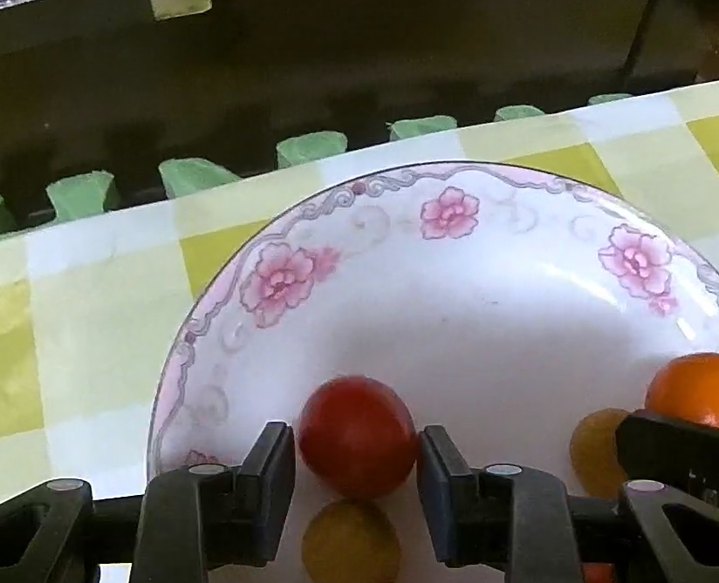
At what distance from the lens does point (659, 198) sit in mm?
247

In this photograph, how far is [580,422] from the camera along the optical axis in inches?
7.39

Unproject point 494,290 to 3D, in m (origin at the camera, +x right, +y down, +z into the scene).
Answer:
(0.044, 0.000, 0.209)

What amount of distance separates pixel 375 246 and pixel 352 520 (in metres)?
0.09

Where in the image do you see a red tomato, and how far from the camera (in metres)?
[357, 430], 0.144 metres

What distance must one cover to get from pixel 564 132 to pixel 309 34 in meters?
0.12

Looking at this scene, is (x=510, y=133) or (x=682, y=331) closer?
(x=682, y=331)

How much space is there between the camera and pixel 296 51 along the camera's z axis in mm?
223

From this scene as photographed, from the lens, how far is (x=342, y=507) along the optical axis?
154mm

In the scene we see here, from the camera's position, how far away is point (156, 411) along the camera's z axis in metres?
0.16

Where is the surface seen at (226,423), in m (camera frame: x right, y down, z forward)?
(-0.036, 0.036, 0.172)

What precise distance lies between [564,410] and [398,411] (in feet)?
0.22

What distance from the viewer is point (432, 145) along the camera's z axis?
0.818 ft

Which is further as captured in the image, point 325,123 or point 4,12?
point 325,123

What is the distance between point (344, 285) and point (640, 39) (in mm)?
178

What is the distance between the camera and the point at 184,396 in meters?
0.16

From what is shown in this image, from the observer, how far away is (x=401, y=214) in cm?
20.6

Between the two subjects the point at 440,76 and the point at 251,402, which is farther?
the point at 440,76
